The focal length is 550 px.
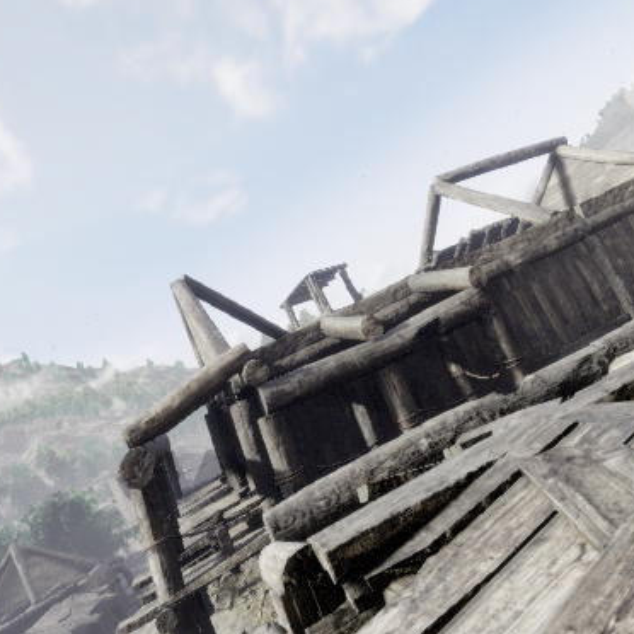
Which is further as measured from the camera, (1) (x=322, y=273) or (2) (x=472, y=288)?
(1) (x=322, y=273)

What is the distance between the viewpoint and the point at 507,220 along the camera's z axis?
71.1ft

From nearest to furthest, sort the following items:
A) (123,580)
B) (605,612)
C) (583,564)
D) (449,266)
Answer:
1. (605,612)
2. (583,564)
3. (449,266)
4. (123,580)

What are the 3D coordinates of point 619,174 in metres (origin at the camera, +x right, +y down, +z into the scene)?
(9.51, -4.44, 17.56)

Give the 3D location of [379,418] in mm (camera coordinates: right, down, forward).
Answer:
(1309, 2195, 11619)

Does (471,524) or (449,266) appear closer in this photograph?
(471,524)

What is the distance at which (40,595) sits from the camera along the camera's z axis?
30972 millimetres

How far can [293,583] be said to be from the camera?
330 cm

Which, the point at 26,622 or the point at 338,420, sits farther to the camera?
the point at 26,622

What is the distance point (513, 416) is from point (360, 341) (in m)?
7.24

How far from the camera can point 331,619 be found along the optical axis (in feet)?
10.4

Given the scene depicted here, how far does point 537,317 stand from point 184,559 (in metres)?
9.39

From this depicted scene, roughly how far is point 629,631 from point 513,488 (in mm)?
1467

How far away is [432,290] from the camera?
38.1 ft

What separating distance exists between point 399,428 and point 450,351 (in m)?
3.34

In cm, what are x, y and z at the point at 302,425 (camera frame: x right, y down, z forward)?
(-32, 228, 1130)

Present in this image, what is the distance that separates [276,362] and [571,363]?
6.36 metres

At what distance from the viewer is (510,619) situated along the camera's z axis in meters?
2.28

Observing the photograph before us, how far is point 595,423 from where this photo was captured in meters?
3.33

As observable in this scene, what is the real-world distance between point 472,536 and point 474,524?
12 cm

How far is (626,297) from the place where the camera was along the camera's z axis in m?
13.4

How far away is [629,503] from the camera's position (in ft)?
7.88

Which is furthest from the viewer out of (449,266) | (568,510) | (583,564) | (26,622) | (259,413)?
(26,622)
